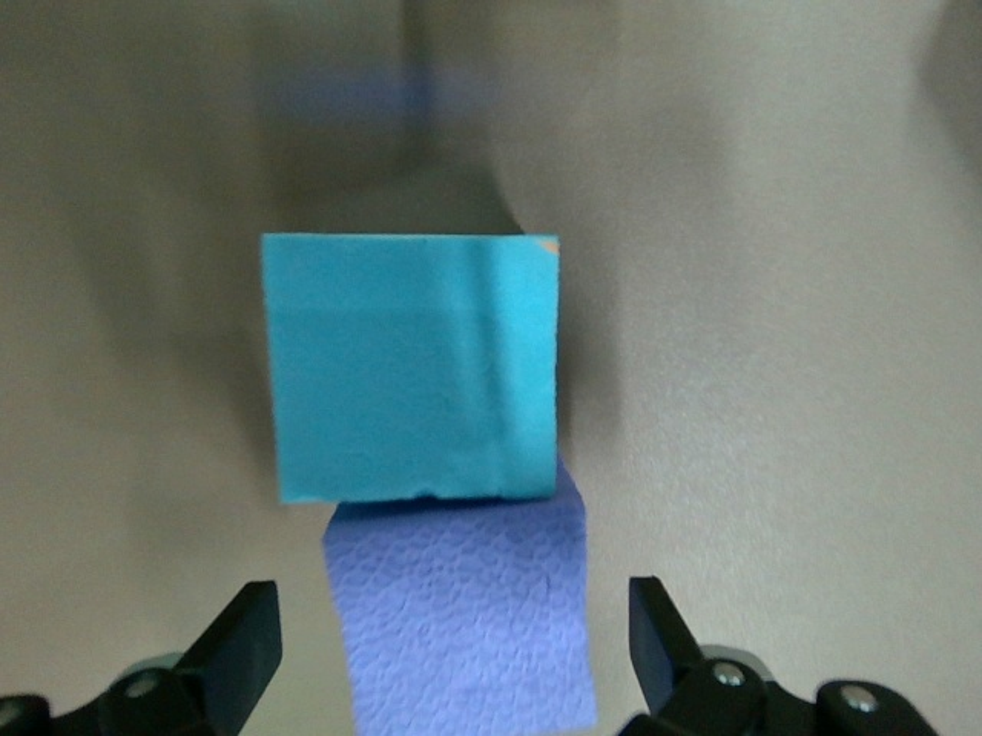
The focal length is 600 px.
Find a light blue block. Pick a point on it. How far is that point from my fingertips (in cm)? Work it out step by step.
Where the fingertips would meet: pixel (455, 586), depth ≈ 16.4 cm
Light blue block: pixel (415, 341), depth ≈ 12.9 cm
Ahead = object depth − fingertip depth = 12.9 − 16.4 = -3.5 cm
Right of the fingertips ≈ -0.6 cm
Down from the fingertips ≈ -6.6 cm
Total distance = √(ahead² + right² + down²) = √((-3.5)² + (-0.6)² + (-6.6)²) = 7.5 cm
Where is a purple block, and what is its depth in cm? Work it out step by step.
Position in the image: (462, 594)
Edges: (344, 636), (584, 592)
Apparent size = √((584 − 344)² + (636 − 592)²) = 244 px
True size ≈ 5.8 cm
Distance from the camera = focal length × true size / apparent size = 600 × 5.8 / 244 = 14.3 cm
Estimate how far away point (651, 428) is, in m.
0.191
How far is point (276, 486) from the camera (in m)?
0.200
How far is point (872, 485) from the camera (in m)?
0.191
